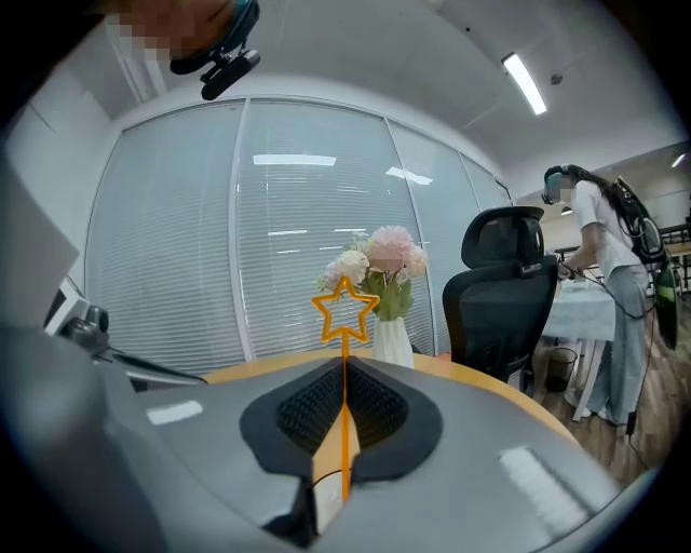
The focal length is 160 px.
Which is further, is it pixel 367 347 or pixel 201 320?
pixel 367 347

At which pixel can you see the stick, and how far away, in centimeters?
(343, 314), 80.7 centimeters

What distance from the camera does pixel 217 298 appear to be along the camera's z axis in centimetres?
62.7

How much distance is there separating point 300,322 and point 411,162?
1410 millimetres

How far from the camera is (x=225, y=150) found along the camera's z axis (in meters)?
0.665

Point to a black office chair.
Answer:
(503, 291)

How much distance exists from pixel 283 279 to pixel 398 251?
646 mm

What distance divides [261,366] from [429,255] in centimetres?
114.8

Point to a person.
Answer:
(611,282)

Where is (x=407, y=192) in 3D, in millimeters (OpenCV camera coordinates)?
(440, -593, 1043)

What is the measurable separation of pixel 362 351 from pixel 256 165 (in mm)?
1064

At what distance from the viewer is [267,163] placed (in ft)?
2.428

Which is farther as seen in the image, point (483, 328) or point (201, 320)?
point (201, 320)

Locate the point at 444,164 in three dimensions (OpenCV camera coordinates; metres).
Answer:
(0.986, -1.117, 1.295)

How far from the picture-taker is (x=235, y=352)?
626 mm

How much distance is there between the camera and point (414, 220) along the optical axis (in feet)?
3.383

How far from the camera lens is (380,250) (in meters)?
0.199

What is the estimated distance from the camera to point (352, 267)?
0.606 ft

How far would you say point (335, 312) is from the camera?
79.4cm

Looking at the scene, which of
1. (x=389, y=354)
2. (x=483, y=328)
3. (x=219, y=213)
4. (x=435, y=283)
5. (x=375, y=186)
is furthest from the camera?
(x=435, y=283)
